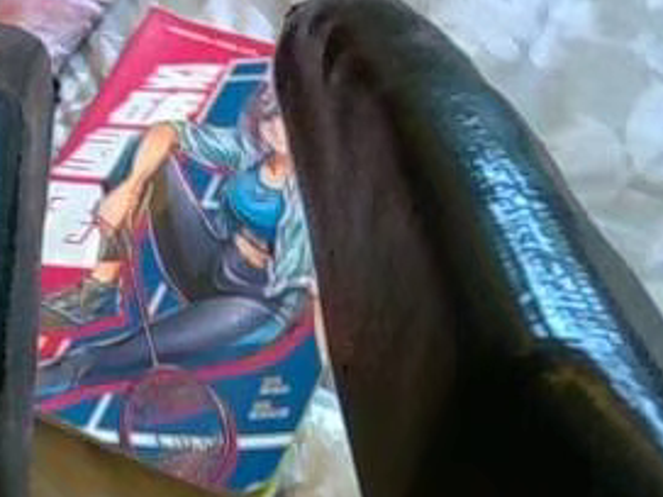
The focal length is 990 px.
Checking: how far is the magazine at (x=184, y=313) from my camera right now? 39.7 centimeters
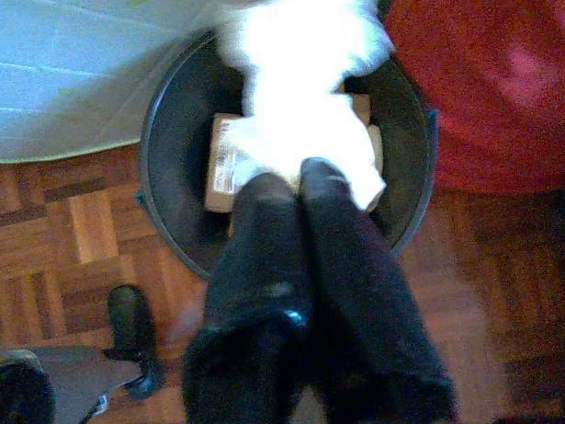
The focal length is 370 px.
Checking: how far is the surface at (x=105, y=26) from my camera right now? 34.0 centimeters
